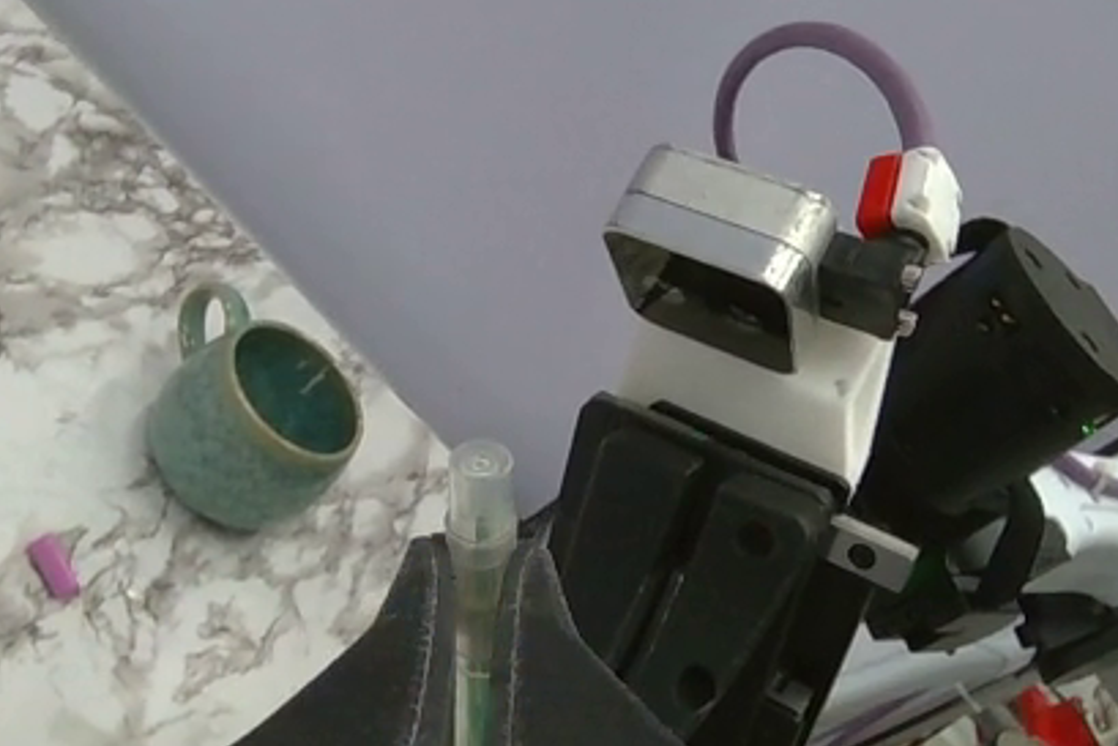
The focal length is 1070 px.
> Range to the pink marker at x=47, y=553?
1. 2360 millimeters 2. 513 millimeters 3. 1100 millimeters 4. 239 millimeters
2
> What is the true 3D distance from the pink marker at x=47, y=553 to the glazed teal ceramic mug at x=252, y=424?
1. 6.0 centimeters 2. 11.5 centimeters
2
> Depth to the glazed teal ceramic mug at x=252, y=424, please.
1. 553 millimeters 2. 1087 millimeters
1
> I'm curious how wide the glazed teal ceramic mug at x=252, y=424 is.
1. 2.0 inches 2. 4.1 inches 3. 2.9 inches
2
